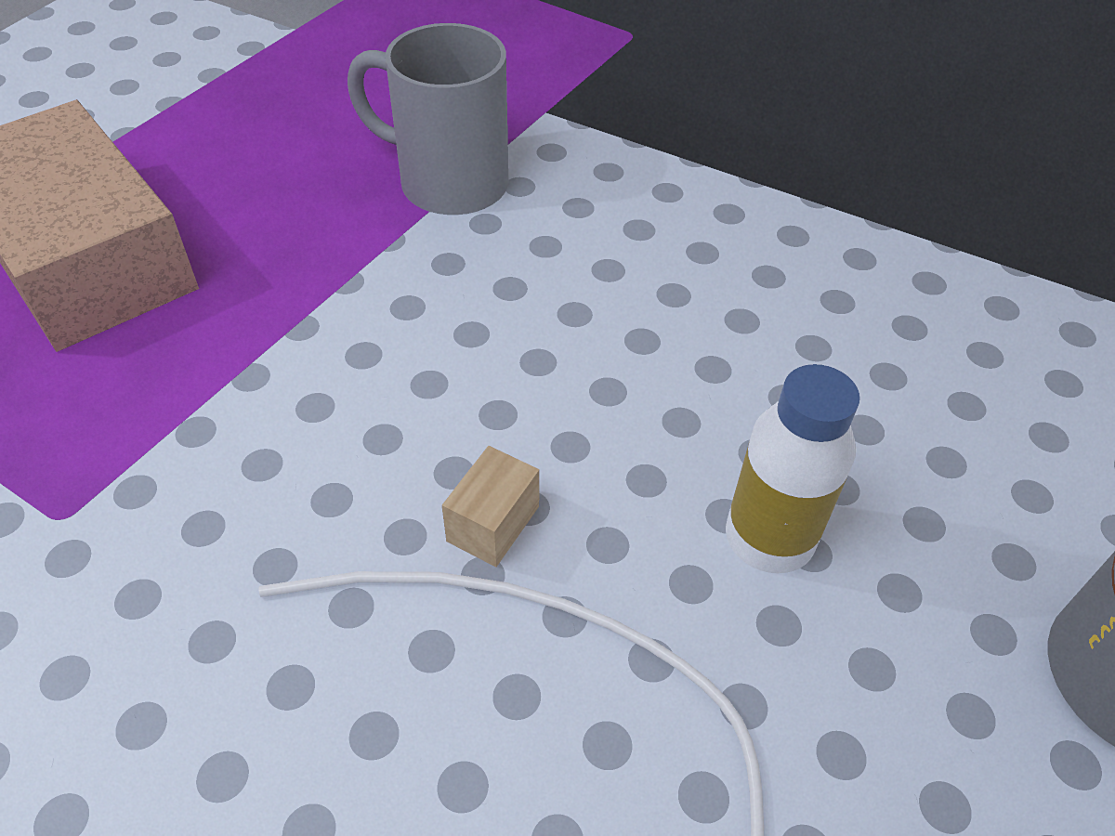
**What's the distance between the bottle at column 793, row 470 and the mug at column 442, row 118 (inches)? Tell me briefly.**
Looks like 11.8 inches.

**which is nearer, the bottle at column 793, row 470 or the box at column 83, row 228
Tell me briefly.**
Should be the bottle.

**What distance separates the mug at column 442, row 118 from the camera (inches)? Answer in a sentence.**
The depth is 21.9 inches.

